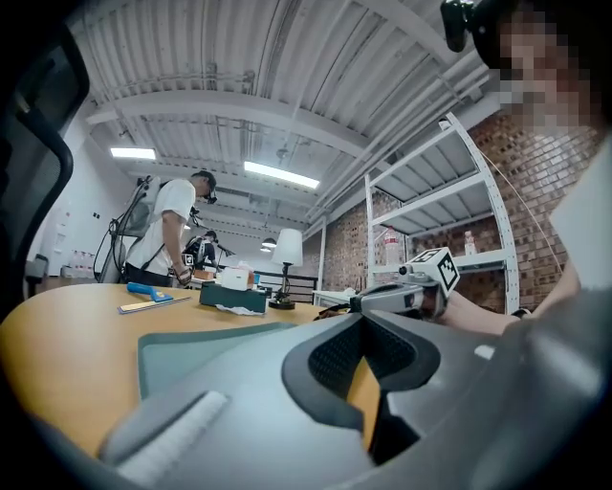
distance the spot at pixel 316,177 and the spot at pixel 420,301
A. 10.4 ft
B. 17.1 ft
A.
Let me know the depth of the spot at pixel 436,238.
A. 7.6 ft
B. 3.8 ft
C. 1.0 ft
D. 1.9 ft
B.
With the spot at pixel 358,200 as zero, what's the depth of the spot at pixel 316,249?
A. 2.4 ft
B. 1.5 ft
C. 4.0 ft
C.
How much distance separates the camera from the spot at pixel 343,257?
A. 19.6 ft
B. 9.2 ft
B.
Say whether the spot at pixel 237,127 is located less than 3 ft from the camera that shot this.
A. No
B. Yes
A.
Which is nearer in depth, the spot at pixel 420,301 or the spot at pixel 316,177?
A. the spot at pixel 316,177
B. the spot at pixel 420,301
B.
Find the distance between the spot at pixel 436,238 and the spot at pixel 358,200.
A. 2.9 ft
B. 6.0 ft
B.
